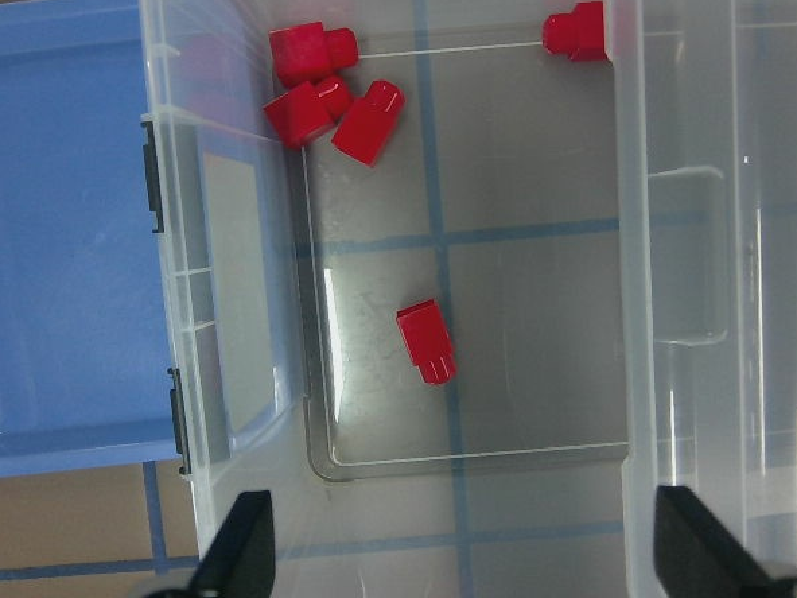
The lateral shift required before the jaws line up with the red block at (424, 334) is 0.5 centimeters to the left.
